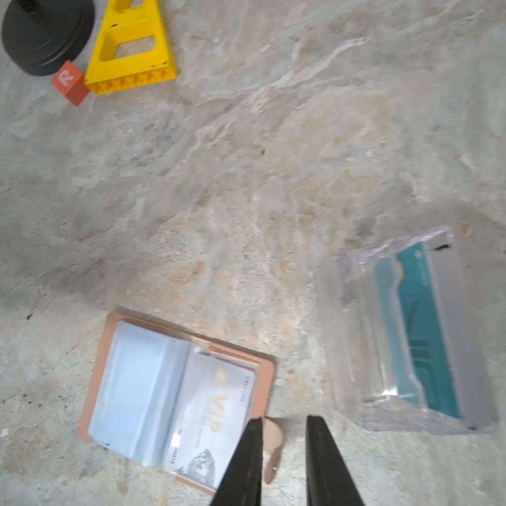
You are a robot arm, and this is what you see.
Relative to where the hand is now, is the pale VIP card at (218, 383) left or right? left
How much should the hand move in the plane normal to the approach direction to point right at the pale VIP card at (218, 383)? left by 5.9 centimeters and down by 10.2 centimeters
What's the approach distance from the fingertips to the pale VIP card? 11.2 centimeters
